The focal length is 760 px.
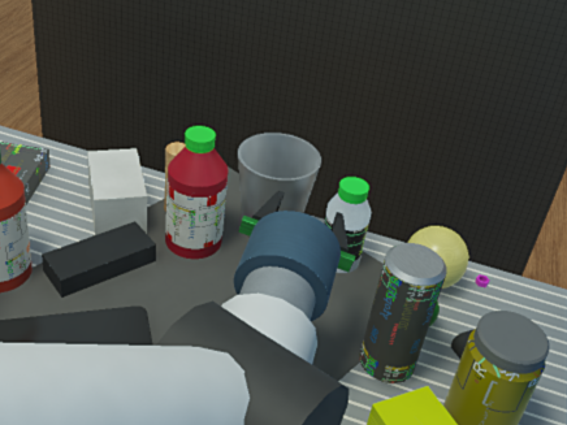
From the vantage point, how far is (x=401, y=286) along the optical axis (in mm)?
644

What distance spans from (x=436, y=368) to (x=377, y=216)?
0.582 m

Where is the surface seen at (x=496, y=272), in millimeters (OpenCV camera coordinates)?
(238, 67, 867)

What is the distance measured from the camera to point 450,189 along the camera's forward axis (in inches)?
48.55

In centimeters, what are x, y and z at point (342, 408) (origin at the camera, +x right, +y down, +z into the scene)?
(4.1, 13.5, 53.1)

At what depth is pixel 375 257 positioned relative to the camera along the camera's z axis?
86.1 cm

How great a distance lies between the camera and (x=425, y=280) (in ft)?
2.095

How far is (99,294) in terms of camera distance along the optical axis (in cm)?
76.3

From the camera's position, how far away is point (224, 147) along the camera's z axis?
132.2cm

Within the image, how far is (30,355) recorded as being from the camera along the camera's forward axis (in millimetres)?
378

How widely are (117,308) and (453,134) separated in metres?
0.645

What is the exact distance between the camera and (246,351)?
49.9 centimetres

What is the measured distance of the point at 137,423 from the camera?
15.89 inches

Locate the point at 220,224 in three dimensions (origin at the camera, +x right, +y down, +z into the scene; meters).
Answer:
(-0.068, 0.013, 0.813)
